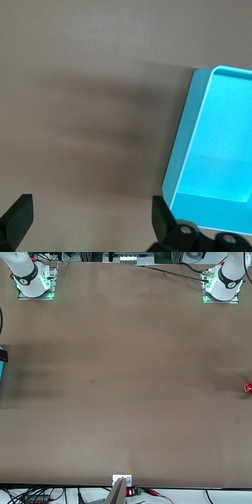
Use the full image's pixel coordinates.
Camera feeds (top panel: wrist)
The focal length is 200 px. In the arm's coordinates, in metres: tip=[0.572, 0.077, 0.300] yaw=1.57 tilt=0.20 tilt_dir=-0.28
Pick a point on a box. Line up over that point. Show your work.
Box: at (217, 157)
Going straight down, the gripper lands at: (108, 113)
Error right in the image ≈ 0.253 m
Error up in the image ≈ -0.109 m
Image right, in the arm's axes = (cos(yaw), sin(yaw)) = (cos(1.57), sin(1.57)) = (0.001, 1.000)
Image up, in the arm's axes = (-sin(yaw), cos(yaw)) = (-1.000, 0.001)
Move = error right * image right + error up * image up = 0.253 * (0.001, 1.000) + (-0.109) * (-1.000, 0.001) = (0.109, 0.253) m
Goal = tip + move = (0.572, 0.077) + (0.109, 0.253) = (0.681, 0.330) m
Length of the move = sqrt(0.109^2 + 0.253^2) = 0.275 m
Lined up to begin with (within 0.02 m)? 0.275 >= 0.02, so no
